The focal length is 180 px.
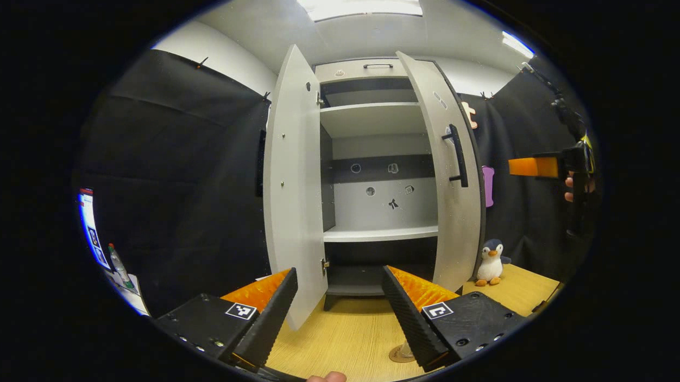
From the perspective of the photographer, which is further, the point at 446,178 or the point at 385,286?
the point at 446,178

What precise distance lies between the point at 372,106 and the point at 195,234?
0.93 m

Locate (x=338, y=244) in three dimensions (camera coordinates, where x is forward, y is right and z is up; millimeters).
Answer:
(678, -6, -251)

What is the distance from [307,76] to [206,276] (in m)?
1.01

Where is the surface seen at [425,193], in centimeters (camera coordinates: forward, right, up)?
(66.3, 35.4, -1.1)

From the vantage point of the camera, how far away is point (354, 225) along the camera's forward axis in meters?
0.70

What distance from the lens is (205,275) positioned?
21.22 inches

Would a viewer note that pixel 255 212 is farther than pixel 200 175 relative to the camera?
Yes

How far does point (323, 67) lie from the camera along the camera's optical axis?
518 mm

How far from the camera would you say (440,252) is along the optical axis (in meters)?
0.26

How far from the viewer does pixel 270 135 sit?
247mm

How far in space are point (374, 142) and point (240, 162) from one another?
745 millimetres

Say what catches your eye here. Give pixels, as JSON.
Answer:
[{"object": "wooden table", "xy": [346, 337]}]

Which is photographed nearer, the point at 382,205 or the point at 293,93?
the point at 293,93

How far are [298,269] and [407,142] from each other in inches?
26.39

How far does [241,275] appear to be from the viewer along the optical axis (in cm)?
73.6

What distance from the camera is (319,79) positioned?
513 mm

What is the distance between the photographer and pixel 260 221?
97.4cm
